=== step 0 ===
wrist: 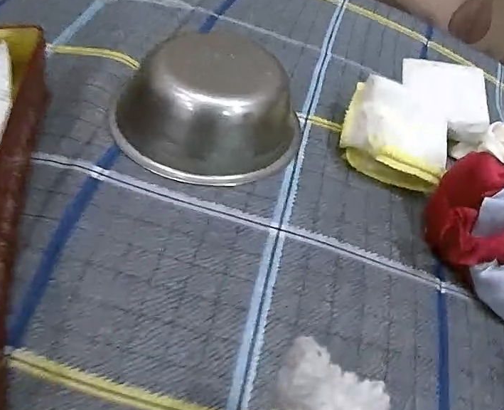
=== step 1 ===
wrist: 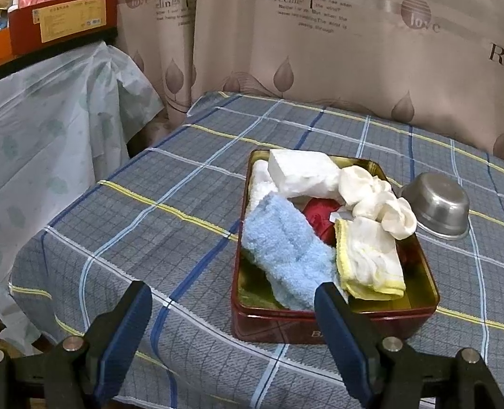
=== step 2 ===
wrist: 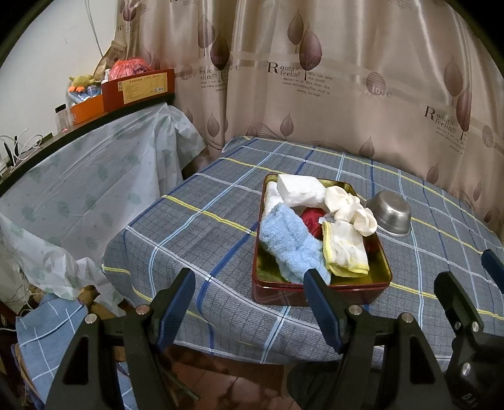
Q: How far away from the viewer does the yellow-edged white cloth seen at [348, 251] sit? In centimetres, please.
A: approx. 21.2 centimeters
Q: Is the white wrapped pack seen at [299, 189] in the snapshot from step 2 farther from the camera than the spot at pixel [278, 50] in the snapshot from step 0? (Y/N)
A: N
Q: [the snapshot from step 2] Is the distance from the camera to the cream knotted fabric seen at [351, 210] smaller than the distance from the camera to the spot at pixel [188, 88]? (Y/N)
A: Y
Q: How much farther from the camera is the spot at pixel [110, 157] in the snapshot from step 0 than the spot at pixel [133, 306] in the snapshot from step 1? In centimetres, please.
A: 15.8 centimeters
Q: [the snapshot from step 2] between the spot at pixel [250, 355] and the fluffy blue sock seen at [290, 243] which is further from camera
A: the spot at pixel [250, 355]
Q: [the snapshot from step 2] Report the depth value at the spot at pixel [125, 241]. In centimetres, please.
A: approx. 31.6 centimeters
